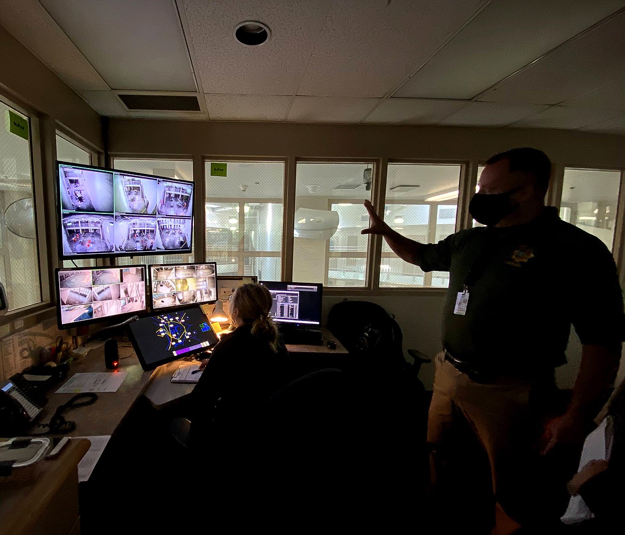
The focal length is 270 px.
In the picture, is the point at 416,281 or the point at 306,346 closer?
the point at 306,346

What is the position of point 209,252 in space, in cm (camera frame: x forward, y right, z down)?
(293, -110, -16)

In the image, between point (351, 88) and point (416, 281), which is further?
point (416, 281)

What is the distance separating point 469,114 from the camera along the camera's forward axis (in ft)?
8.06

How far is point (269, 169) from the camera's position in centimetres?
289

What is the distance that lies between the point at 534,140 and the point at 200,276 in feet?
11.5

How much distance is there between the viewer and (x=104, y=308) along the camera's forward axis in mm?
1863

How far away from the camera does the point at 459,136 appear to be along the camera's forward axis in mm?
2752

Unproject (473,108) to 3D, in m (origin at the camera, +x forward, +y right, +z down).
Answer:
(2.33, 1.37, -1.36)

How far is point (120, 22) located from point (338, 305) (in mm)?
2499

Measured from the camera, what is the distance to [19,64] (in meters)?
1.59

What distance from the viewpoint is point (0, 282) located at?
132 cm

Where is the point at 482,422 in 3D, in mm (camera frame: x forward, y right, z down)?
(1299, 807, 734)

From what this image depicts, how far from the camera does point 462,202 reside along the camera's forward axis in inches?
114

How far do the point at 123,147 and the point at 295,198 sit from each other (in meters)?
1.68

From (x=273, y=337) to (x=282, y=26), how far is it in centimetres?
164

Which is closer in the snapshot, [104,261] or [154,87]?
[154,87]

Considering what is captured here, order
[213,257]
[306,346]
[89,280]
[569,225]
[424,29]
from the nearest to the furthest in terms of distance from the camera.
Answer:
[569,225], [424,29], [89,280], [306,346], [213,257]

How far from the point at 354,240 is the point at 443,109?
142 centimetres

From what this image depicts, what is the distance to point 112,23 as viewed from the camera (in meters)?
1.45

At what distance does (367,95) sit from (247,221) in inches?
65.1

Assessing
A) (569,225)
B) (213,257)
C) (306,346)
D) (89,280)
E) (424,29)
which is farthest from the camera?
(213,257)

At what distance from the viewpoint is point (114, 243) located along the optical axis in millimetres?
1996
